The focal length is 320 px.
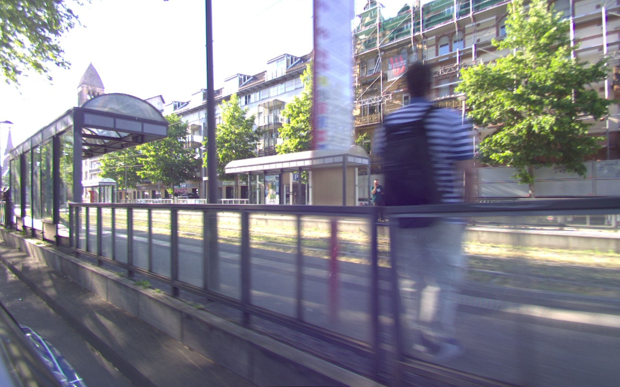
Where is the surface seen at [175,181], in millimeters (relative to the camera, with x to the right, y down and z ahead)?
(-18826, -1612, 46692)

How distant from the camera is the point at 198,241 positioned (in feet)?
32.3

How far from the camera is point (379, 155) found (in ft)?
5.67

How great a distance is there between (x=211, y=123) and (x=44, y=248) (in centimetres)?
616

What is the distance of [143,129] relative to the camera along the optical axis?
275 inches

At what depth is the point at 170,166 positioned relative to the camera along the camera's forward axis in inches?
1802

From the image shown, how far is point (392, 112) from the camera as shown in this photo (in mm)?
1946

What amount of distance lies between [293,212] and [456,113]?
1567 cm

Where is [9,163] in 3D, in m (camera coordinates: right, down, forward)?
(-10.58, -0.99, 11.53)

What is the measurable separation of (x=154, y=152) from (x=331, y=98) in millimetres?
47754

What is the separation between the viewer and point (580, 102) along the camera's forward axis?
15.6 m

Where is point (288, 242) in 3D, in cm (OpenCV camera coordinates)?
(-49, 142, 947)

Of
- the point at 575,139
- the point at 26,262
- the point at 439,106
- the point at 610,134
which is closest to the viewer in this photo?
the point at 439,106

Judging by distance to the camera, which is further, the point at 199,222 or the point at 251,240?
the point at 199,222

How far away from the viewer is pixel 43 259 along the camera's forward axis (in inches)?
262

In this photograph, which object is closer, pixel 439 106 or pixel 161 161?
pixel 439 106

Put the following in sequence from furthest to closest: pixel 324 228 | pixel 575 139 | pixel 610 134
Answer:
pixel 610 134 → pixel 575 139 → pixel 324 228

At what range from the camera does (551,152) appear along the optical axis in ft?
57.5

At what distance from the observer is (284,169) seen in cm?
1776

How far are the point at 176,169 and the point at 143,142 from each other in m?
39.9

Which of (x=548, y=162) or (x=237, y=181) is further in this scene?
(x=237, y=181)

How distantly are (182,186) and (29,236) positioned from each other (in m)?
46.7

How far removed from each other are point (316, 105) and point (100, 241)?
7.41 meters
